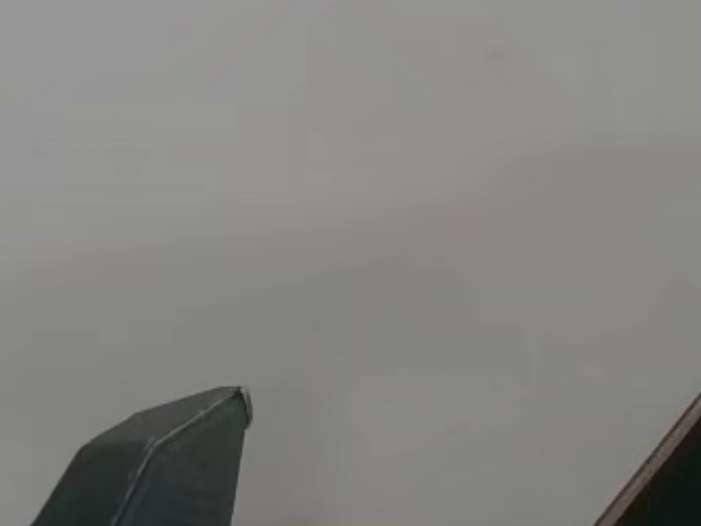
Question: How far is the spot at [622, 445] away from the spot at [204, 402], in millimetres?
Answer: approx. 56 millimetres

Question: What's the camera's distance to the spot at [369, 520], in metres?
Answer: approx. 0.108 metres

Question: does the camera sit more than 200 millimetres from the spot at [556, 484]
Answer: no

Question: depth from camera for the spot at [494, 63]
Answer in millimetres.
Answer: approx. 147 millimetres

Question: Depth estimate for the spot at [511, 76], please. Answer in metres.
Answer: approx. 0.145 metres

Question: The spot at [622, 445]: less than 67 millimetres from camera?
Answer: no

